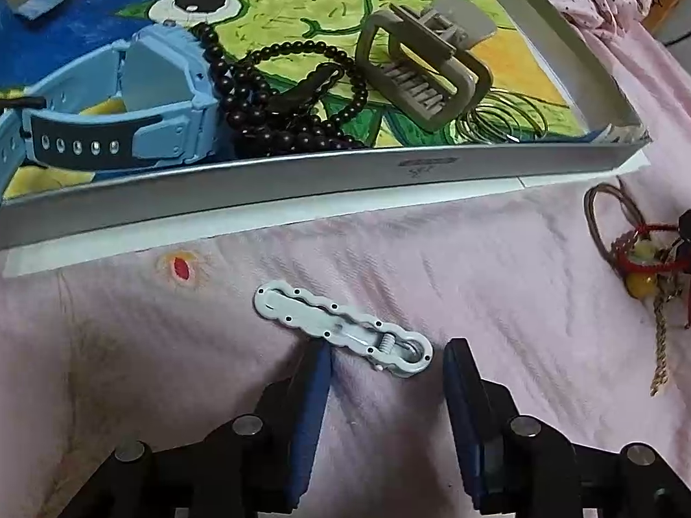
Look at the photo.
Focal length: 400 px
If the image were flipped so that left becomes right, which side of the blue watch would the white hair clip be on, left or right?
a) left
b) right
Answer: a
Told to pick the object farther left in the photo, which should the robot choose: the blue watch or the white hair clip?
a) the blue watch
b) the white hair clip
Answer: a
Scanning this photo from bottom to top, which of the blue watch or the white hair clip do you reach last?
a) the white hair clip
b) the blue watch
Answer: b
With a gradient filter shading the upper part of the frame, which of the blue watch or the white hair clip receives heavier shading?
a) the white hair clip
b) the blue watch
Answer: b
